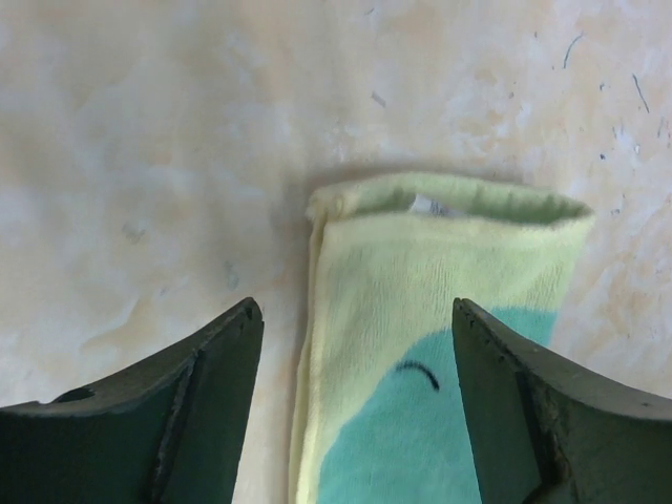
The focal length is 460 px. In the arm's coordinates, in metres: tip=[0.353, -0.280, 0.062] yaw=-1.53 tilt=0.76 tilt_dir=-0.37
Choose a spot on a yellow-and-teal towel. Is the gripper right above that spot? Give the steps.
Yellow-and-teal towel: pixel (427, 238)
Going straight down, the gripper lands at: (321, 282)
Gap right in the picture ≈ 0.046 m
Gap up in the picture ≈ 0.017 m
Picture right, in the arm's axes = (cos(yaw), sin(yaw)) = (cos(-1.53), sin(-1.53)) = (0.041, -0.999)
Picture up, in the arm's axes = (-sin(yaw), cos(yaw)) = (0.999, 0.041)
Move = gap right × picture right + gap up × picture up = 0.046 × (0.041, -0.999) + 0.017 × (0.999, 0.041) = (0.019, -0.045) m
Goal = tip + move = (0.353, -0.280) + (0.019, -0.045) = (0.372, -0.325) m
Distance to move = √(0.019² + (-0.045)²) = 0.049 m
Lined up (within 0.02 m)? 0.049 ≥ 0.02, so no
